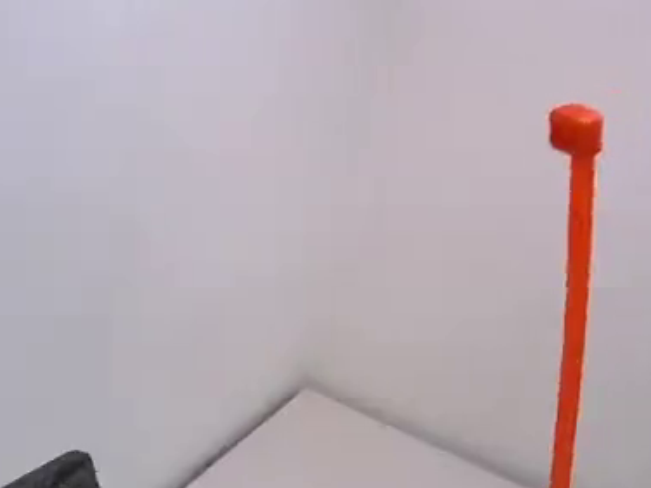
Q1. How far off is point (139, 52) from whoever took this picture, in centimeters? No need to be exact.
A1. 54 cm

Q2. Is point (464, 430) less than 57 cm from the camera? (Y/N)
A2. N

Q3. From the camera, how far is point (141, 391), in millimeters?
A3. 700 mm

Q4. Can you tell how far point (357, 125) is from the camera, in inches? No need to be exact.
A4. 37 in

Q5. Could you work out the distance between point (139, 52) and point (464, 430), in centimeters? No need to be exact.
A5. 70 cm

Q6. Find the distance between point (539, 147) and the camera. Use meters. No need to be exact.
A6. 0.85 m

